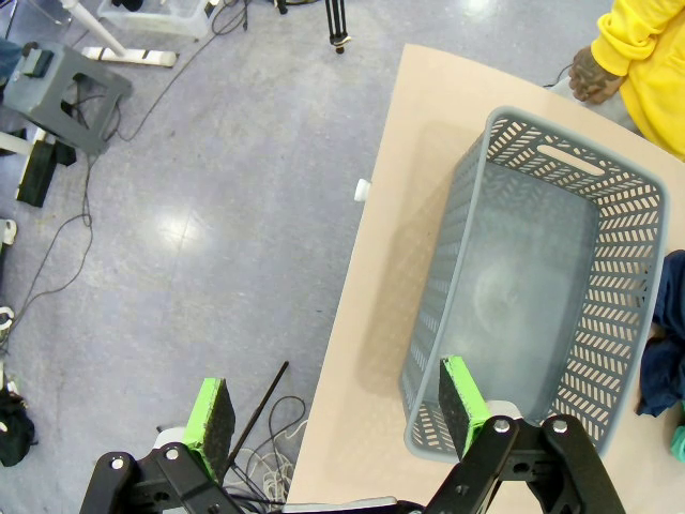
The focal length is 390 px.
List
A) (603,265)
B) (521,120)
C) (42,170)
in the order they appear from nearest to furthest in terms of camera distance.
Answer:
(521,120)
(603,265)
(42,170)

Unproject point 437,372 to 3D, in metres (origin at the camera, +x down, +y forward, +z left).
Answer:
(0.123, 0.409, -0.107)

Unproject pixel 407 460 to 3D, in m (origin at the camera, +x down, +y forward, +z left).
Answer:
(0.240, 0.419, -0.080)

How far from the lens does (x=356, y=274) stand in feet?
1.369

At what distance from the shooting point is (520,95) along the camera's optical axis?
0.416 meters

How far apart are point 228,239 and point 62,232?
766mm

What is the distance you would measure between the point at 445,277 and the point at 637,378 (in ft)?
1.242

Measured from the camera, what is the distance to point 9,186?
132.3 cm

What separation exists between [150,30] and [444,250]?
5.392ft

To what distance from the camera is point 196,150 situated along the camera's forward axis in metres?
1.309

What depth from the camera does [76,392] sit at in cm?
131.3

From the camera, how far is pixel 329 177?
4.264ft

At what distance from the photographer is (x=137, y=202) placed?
131.2 cm

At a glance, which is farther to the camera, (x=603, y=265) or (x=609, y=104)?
(x=609, y=104)

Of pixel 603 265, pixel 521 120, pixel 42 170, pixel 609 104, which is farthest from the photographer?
pixel 42 170

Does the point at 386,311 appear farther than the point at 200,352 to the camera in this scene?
No

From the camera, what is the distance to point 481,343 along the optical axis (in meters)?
0.412

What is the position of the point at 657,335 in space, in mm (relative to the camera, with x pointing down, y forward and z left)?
(108, 418, -460)

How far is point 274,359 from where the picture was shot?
1300 millimetres

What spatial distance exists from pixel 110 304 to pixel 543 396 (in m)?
1.448

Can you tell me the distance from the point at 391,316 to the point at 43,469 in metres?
2.047

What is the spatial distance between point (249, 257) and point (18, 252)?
45.13 inches

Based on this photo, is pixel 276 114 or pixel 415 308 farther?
pixel 276 114
